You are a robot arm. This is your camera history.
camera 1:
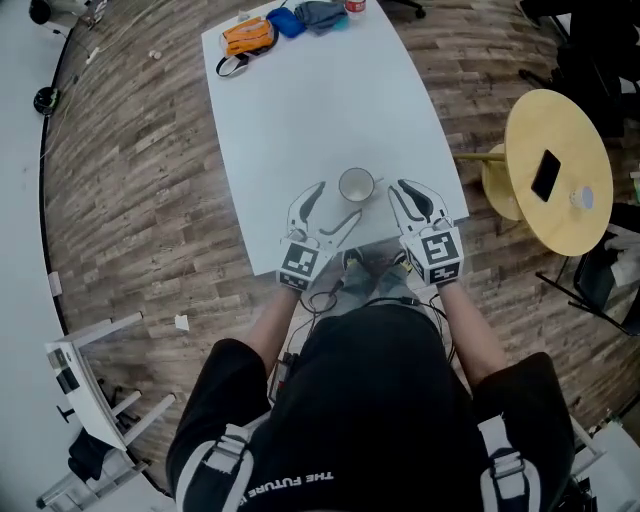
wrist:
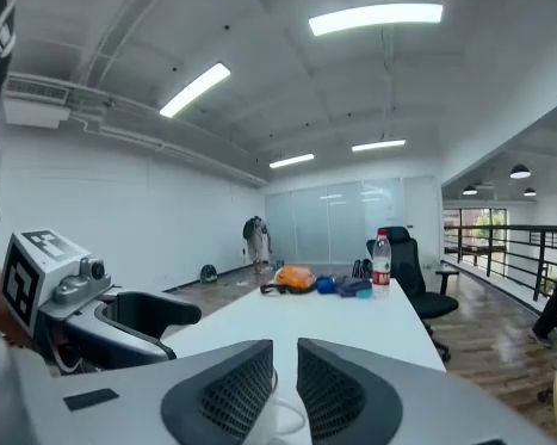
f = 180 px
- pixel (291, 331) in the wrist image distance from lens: 1.3 feet.
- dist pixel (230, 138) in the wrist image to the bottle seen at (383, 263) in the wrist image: 17.5 feet.
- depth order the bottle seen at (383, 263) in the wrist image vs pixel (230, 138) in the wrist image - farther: Pixel (230, 138) in the wrist image.
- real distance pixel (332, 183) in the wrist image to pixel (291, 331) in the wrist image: 18.1 feet.
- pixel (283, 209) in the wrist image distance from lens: 20.1 feet.
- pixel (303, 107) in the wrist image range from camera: 12.9 feet.
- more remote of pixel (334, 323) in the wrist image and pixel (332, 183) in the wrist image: Pixel (332, 183) in the wrist image.
